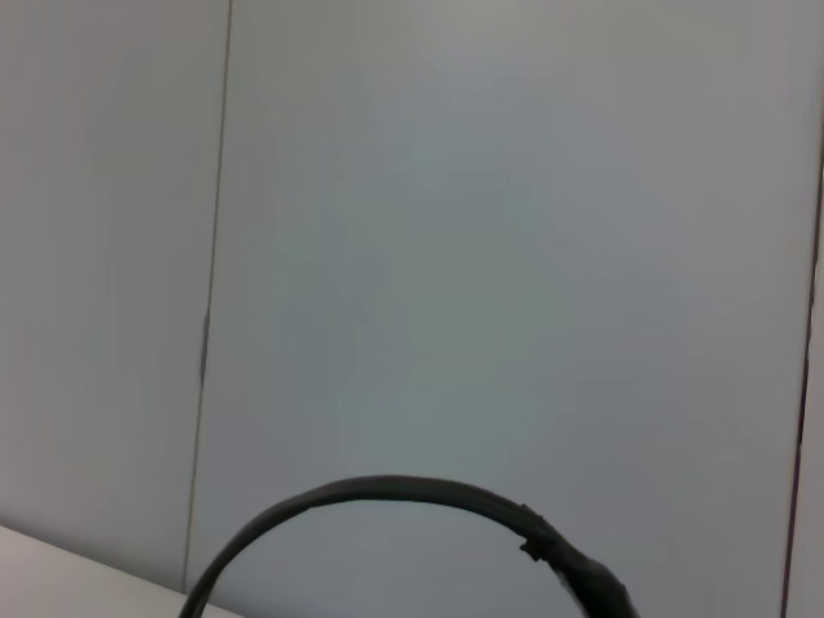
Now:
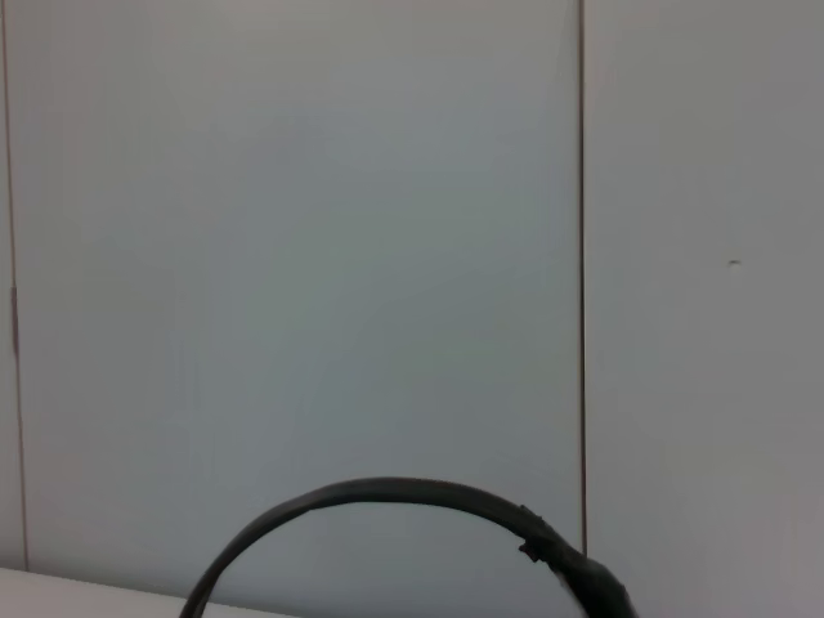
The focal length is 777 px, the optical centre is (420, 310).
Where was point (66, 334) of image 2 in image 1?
[250, 367]
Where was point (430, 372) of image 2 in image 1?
[618, 455]
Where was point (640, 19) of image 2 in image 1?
out of view
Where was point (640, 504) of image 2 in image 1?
out of view
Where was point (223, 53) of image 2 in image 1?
[434, 109]
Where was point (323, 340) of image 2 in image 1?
[504, 405]
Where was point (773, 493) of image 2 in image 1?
out of view
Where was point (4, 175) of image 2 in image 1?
[212, 211]
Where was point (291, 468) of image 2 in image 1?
[456, 533]
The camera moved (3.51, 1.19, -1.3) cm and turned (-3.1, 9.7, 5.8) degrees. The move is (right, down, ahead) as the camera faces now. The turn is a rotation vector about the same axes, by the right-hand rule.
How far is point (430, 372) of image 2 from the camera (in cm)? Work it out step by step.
Same point in image 1: (618, 455)
Lens distortion: small
Without the rotation = (618, 455) rotated by (3.1, -9.7, -5.8) degrees = (493, 395)
Disparity in x = 493 - 430 = 63 px
Pixels from centre = 493 - 420 = 73 px
Depth = (focal length × move right - pixels from centre × move ahead) / disparity = (777 × 3.51 - 73 × (-1.3)) / 63 = (2727.27 - (-94.9)) / 63 = 2822.17 / 63 = 44.8 cm
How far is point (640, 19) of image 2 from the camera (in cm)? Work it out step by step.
Same point in image 1: out of view, so can't triangulate
Depth ≈ 40.3 cm
